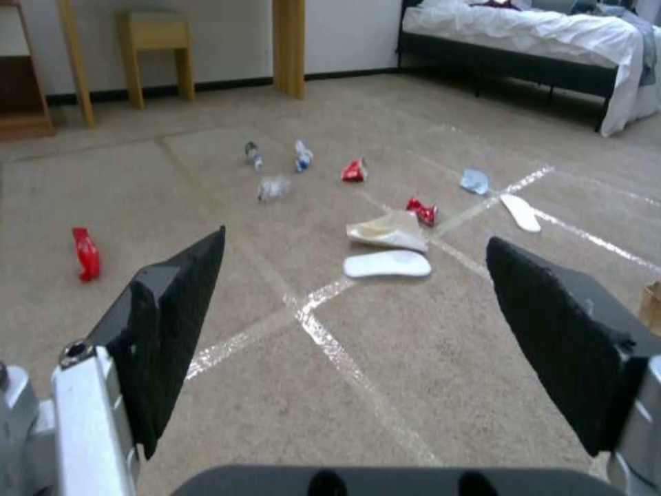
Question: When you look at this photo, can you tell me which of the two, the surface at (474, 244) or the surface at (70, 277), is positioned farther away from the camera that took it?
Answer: the surface at (474, 244)

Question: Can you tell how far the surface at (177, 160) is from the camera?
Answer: about 152.4 centimetres

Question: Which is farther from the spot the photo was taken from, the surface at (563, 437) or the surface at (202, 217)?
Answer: the surface at (202, 217)

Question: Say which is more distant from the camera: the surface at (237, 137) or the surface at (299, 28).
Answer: the surface at (299, 28)

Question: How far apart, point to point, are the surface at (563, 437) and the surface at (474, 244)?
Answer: about 58.5 centimetres

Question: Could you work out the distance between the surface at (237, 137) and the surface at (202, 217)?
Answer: about 73.7 centimetres

